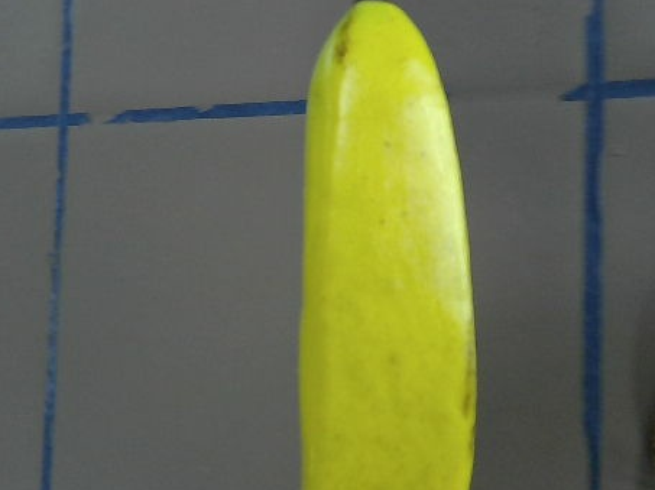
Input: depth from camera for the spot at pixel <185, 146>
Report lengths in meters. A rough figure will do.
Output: 0.49
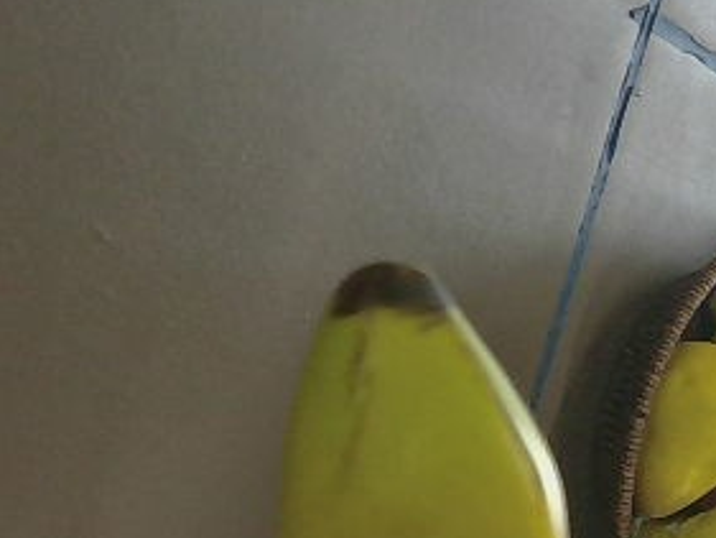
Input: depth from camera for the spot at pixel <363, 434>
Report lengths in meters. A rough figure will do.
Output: 0.12
